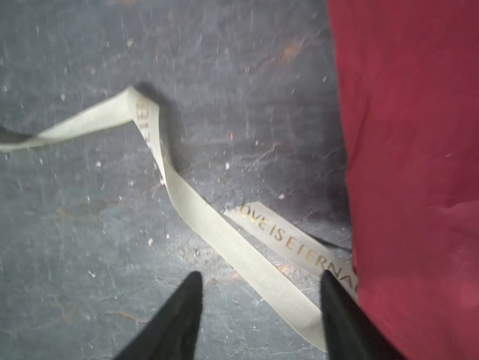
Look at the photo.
The ribbon at pixel (242, 256) right of the gripper?
No

How far forward until the jaws are level with the ribbon at pixel (242, 256)? (in centimeters)
7

